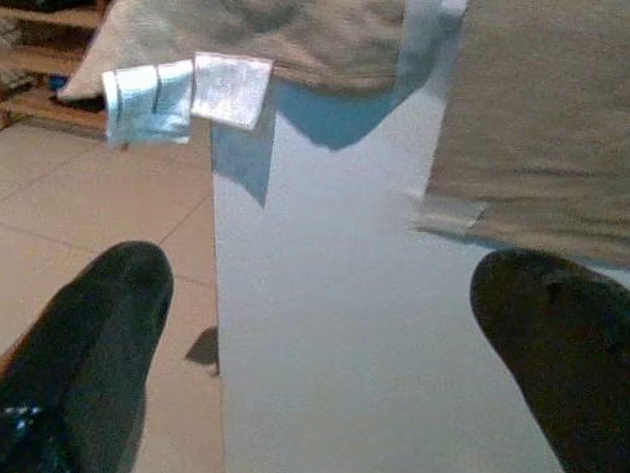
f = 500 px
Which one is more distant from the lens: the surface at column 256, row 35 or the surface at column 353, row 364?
the surface at column 353, row 364
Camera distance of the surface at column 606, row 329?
~7.3 cm
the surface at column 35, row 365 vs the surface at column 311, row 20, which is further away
the surface at column 311, row 20
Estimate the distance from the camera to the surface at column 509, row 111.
~30.7 cm
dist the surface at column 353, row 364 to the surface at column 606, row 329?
~43.6 cm
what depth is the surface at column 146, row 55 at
~34.1 cm
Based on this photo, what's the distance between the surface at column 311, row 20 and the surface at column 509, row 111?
~13.3 cm
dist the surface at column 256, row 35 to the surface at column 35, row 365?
~29.8 cm
